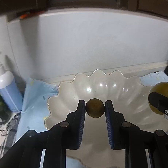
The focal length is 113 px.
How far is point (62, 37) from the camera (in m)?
0.273
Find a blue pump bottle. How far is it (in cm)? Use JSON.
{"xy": [7, 89], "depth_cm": 21.7}
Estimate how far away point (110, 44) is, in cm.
33.1
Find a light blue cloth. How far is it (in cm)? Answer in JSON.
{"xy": [34, 95], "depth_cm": 29.8}
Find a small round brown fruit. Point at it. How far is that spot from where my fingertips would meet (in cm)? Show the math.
Where the fingertips would meet: pixel (94, 104), depth ≈ 13.1 cm
Small round brown fruit: pixel (95, 108), depth ≈ 11.6 cm
Forward = object depth - fingertip depth = 11.6 - 13.1 = -1.5 cm
Right of the fingertips ≈ 0.1 cm
Down from the fingertips ≈ 0.1 cm
Straight-line distance = √(forward² + right² + down²) = √((-1.5)² + 0.1² + 0.1²) = 1.5 cm
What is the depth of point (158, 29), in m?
0.352
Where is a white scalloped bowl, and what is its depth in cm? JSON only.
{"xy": [114, 85], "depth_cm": 34.7}
